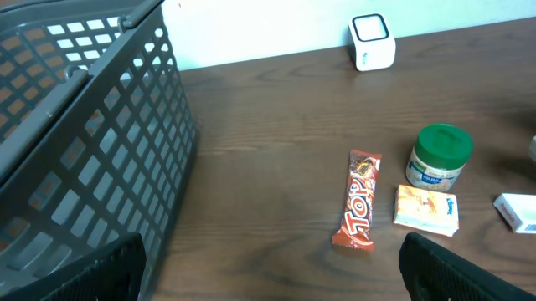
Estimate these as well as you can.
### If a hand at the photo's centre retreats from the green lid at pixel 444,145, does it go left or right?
left

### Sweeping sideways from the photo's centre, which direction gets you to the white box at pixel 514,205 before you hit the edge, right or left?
right

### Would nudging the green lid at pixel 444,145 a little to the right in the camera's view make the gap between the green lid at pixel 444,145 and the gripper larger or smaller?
larger

